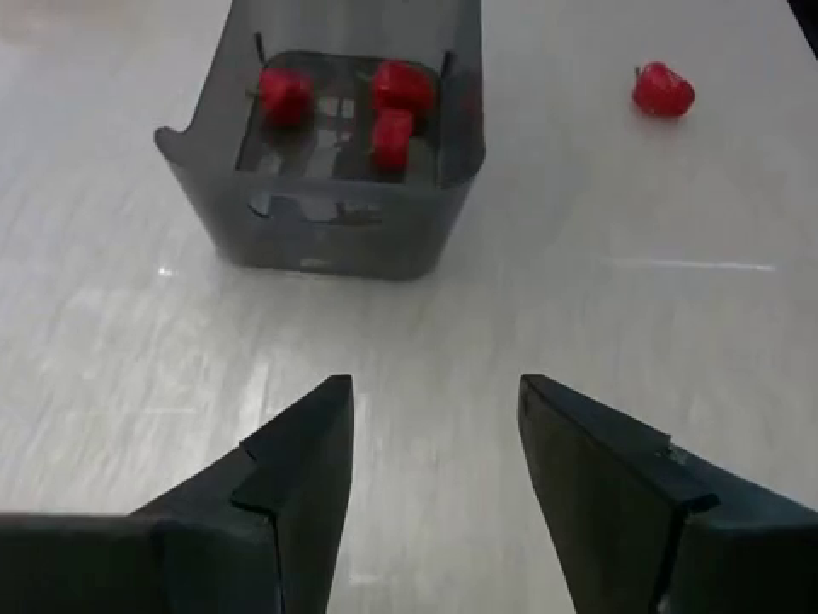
Question: Should the TCP slide left or right to align with the grey basket near (300, 212)?
Answer: left

Question: Measure how far the red berry near (663, 94) is from the gripper's fingertips. Measure in inches. Number only.
Answer: 13.2

Question: Approach-axis distance from fingertips to the grey basket near (300, 212), please. Measure in inches. Number only.
Answer: 5.7

Question: in gripper-cam coordinates, is the grey basket near (300, 212) an up move or a down move?
Answer: up

